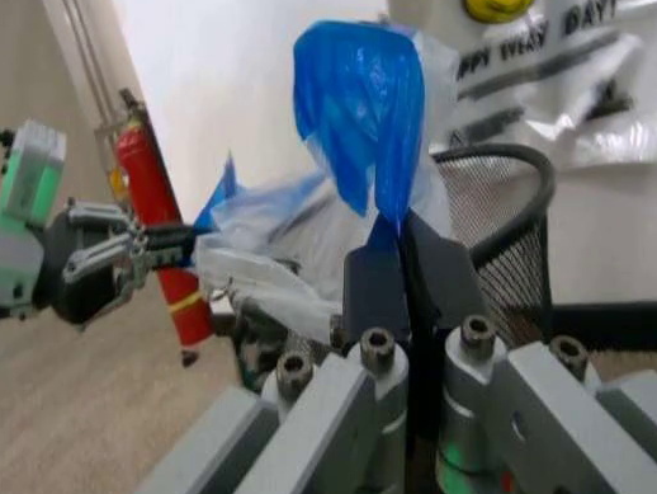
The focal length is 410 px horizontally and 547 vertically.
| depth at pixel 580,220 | 49.2 centimetres |
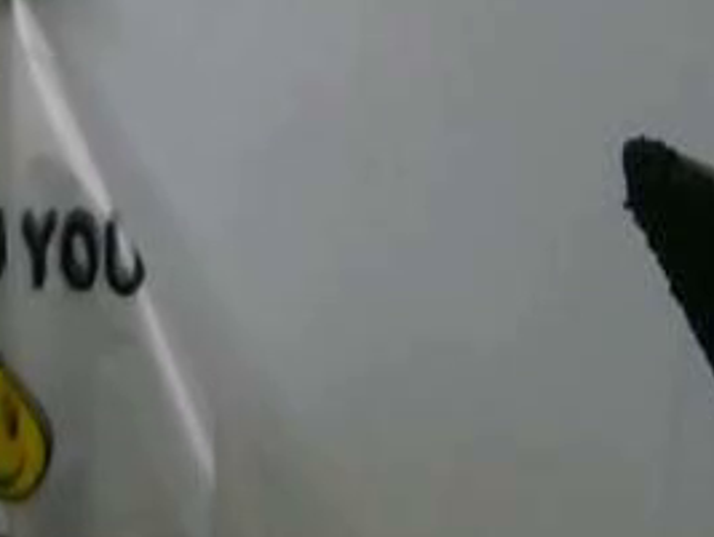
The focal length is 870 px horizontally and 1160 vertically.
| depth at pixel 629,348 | 52.0 centimetres |
